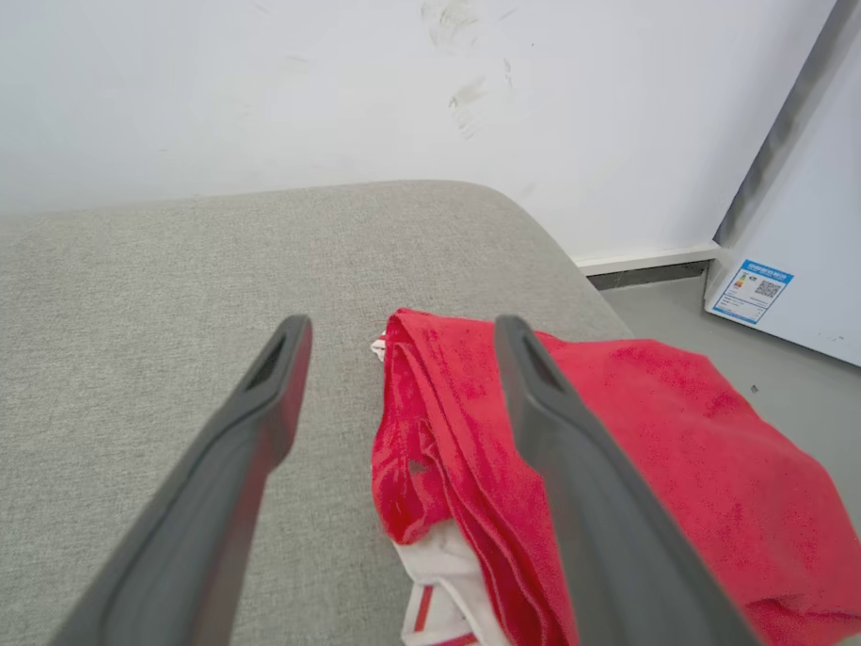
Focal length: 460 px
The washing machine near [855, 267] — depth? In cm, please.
Maybe 70.1 centimetres.

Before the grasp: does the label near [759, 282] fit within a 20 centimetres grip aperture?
yes

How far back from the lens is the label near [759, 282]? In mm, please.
It's 779 millimetres away.

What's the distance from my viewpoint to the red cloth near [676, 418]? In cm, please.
Somewhere near 19.6 centimetres.

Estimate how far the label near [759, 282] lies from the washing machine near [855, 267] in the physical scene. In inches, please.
Around 5.1 inches.

